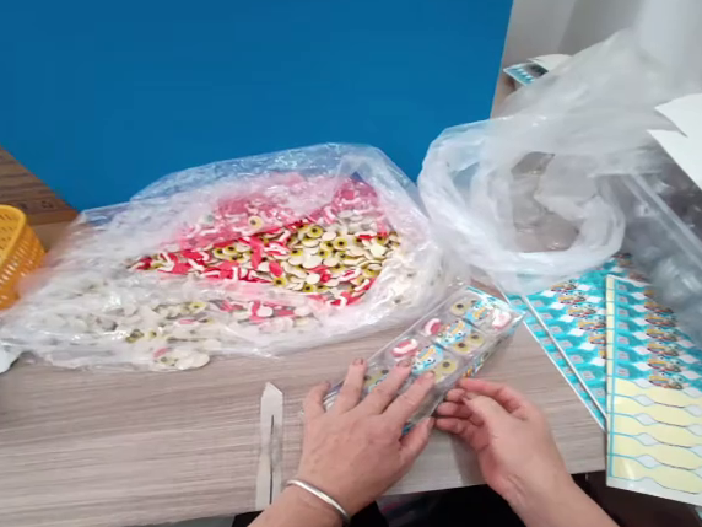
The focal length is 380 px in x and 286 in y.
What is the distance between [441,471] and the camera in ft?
1.05

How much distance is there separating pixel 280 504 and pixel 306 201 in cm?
46.2

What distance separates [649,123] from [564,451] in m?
0.55

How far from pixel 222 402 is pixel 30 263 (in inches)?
15.29

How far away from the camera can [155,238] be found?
1.933ft

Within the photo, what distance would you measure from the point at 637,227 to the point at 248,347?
541 mm

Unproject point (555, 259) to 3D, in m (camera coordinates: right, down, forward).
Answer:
(0.263, -0.007, 0.476)

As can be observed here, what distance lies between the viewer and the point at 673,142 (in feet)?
1.58

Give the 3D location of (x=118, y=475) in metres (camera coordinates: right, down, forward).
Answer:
(-0.242, 0.292, 0.376)

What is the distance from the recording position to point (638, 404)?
1.114ft

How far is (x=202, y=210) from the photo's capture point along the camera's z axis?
1.878 feet

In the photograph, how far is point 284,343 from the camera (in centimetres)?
45.1

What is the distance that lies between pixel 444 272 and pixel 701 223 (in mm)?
326

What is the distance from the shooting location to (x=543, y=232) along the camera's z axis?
1.947 feet

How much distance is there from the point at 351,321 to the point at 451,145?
0.28 metres

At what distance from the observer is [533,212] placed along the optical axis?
0.59 meters

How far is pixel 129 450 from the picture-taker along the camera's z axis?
397mm

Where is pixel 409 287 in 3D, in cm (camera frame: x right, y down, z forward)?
(7.5, 4.0, 47.4)
